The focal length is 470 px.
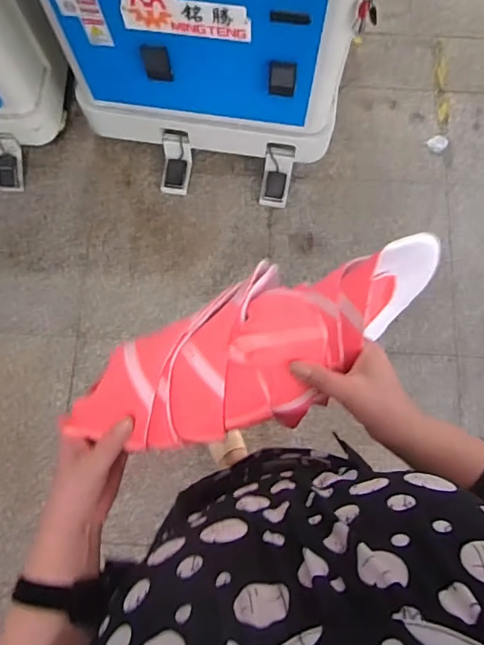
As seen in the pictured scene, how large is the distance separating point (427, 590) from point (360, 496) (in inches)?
3.64

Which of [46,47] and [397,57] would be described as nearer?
[46,47]

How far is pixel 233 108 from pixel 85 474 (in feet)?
3.922

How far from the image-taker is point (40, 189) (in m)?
1.654

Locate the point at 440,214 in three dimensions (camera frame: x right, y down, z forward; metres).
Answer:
(0.700, -0.380, 1.662)

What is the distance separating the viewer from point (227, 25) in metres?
1.089

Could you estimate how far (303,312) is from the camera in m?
0.443

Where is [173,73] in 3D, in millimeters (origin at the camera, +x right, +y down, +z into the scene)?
(-182, -665, 1253)

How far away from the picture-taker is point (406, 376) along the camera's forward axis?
1515mm

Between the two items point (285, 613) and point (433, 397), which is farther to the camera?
point (433, 397)

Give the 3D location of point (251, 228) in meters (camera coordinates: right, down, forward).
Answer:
(0.034, -0.328, 1.643)

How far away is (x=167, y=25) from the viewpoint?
1.111 meters

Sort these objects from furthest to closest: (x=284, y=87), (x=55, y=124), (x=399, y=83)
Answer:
(x=399, y=83)
(x=55, y=124)
(x=284, y=87)

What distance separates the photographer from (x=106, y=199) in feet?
5.411

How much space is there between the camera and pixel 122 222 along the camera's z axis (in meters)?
1.627

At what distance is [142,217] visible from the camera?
5.329ft

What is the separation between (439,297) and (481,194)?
44.9 centimetres

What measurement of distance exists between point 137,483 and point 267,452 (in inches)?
38.98

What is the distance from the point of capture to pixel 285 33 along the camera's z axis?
1100mm

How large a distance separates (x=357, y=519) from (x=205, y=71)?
123.6 cm

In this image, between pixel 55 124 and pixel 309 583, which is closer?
pixel 309 583

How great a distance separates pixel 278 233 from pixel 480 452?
4.259 ft

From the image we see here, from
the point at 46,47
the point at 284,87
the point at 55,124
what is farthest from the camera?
the point at 55,124
